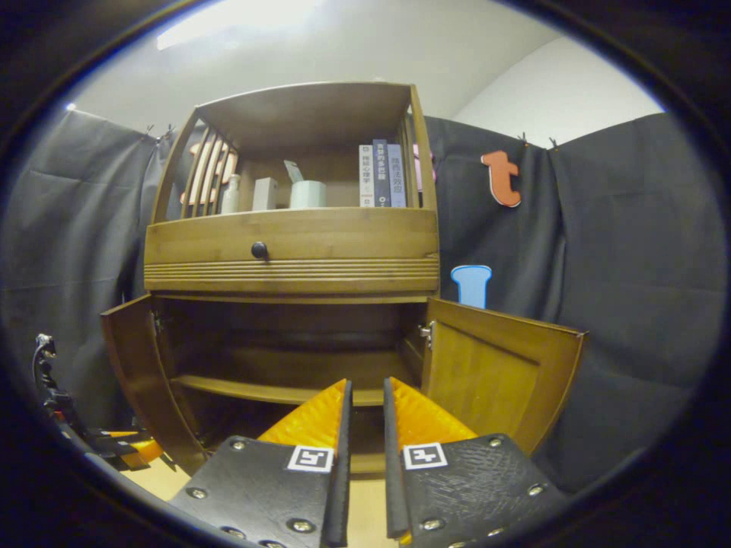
Q: Which sits further from the lens, the wooden shoe cabinet at x=292, y=262 or pixel x=502, y=418?
A: The wooden shoe cabinet at x=292, y=262
Q: Relative to the camera, is the black knob at x=259, y=249 farther off than pixel x=493, y=411?
A: Yes
Q: the depth at pixel x=390, y=208?
A: 390 mm
Q: Is it pixel x=425, y=365 or pixel x=429, y=441 that's closer to the camera?
A: Pixel x=429, y=441
Q: What's the depth to pixel x=196, y=223?
A: 357 mm
Q: Compute the depth of pixel x=439, y=392 in camera coordinates.
A: 332 mm
Q: How distant is the wooden shoe cabinet at x=292, y=262 from the black knob at x=259, y=249?
A: 58 mm
